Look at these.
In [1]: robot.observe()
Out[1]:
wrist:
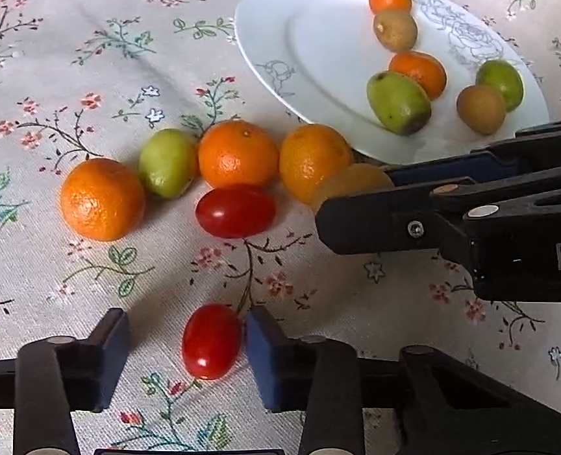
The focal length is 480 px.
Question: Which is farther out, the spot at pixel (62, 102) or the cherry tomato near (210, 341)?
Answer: spot at pixel (62, 102)

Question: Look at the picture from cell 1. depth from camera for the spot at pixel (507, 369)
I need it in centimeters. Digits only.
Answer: 17.8

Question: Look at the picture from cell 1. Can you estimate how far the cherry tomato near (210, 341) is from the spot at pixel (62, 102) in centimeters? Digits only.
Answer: 14.6

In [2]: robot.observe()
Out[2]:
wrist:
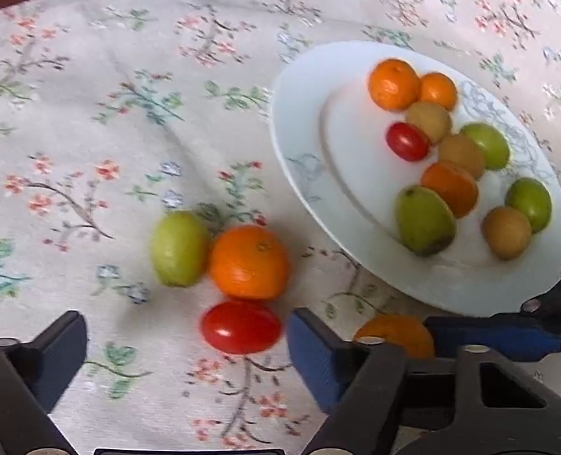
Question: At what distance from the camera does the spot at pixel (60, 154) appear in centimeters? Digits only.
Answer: 21.5

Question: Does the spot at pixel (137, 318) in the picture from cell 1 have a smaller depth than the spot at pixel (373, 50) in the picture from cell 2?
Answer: yes

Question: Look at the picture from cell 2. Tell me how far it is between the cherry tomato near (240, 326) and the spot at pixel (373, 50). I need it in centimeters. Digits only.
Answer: 22.4

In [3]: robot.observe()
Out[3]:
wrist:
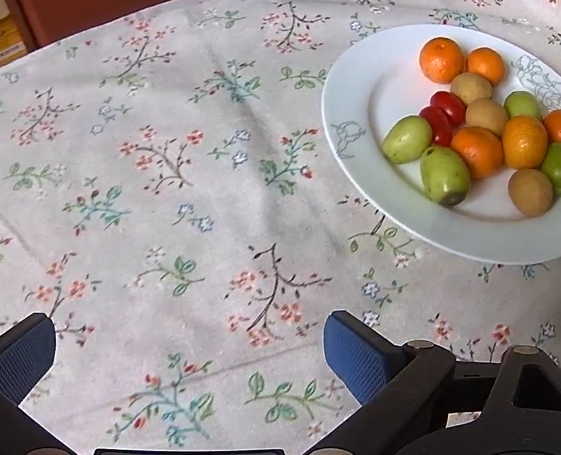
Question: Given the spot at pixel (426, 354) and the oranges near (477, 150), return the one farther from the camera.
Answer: oranges near (477, 150)

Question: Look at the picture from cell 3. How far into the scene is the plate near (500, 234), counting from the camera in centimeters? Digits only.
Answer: 24.8

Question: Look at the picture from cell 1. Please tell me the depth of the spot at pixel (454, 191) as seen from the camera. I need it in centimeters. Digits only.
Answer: 12.0

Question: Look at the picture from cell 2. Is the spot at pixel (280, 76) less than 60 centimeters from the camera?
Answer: yes

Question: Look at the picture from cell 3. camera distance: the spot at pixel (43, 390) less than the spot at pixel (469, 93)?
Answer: yes

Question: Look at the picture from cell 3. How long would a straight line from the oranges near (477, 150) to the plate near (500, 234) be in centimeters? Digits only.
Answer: 4.9

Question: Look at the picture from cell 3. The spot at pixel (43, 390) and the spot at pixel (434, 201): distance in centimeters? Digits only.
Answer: 22.6

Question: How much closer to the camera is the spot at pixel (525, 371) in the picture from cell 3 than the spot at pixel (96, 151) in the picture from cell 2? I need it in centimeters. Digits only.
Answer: 13.0

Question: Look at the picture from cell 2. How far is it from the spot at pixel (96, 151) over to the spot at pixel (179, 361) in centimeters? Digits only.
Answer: 11.1

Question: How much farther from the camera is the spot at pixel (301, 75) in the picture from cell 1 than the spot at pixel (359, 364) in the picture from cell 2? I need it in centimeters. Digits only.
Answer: 13.5

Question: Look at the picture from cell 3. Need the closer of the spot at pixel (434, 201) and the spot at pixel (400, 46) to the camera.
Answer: spot at pixel (434, 201)

